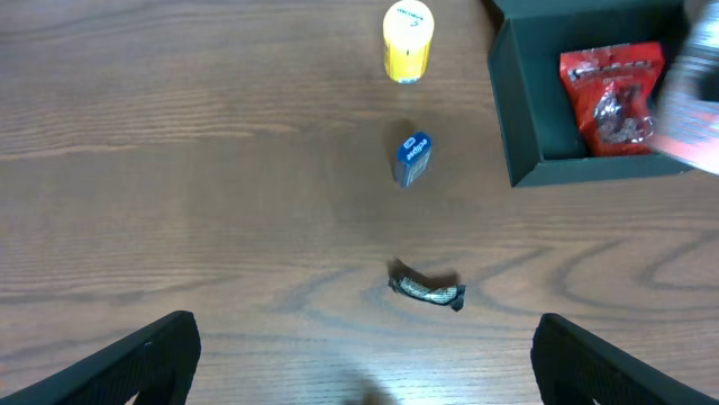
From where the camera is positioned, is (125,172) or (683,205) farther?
(125,172)

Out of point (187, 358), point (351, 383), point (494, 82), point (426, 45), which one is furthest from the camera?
point (494, 82)

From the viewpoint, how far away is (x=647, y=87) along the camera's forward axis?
419mm

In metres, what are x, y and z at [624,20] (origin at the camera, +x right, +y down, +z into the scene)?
(0.307, -0.213, 0.422)

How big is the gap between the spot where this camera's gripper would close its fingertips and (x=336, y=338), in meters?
0.329

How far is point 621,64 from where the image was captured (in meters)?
0.434

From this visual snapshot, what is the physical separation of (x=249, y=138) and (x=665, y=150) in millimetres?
423

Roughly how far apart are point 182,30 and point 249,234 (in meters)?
0.331

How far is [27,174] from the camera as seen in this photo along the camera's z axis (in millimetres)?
482

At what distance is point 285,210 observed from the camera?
0.446m

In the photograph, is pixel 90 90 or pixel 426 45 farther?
pixel 90 90

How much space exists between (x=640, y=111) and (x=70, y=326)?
702 mm

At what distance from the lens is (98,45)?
534 millimetres

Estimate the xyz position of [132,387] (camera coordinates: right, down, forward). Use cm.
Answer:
(-4.6, 3.7, 7.2)

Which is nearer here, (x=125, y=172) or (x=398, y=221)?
(x=398, y=221)

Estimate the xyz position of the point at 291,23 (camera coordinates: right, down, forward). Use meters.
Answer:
(-0.102, -0.259, 0.524)

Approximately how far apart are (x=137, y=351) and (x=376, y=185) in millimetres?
385

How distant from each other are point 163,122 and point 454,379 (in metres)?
0.484

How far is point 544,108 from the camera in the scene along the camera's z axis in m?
0.461

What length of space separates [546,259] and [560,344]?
0.372 meters

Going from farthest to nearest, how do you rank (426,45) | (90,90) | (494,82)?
(90,90)
(494,82)
(426,45)

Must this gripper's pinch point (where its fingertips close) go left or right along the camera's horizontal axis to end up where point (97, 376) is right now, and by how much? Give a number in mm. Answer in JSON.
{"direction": "left", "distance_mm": 45}

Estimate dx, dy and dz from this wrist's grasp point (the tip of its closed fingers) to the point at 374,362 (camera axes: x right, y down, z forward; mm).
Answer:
(15, 139, 298)

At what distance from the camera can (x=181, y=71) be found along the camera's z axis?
51.2cm

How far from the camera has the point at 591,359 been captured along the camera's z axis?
69 mm

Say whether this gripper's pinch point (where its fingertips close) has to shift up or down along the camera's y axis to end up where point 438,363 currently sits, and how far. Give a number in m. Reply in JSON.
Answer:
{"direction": "down", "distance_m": 0.139}

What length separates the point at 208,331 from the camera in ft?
1.353
